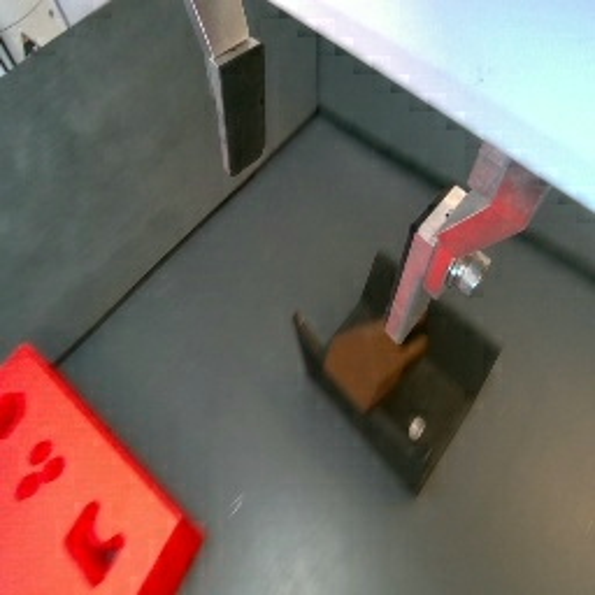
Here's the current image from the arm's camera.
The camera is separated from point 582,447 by 27 centimetres.
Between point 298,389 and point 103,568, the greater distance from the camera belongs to point 298,389.
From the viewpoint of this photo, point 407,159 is 43 centimetres away.
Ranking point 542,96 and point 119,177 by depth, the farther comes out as point 119,177.
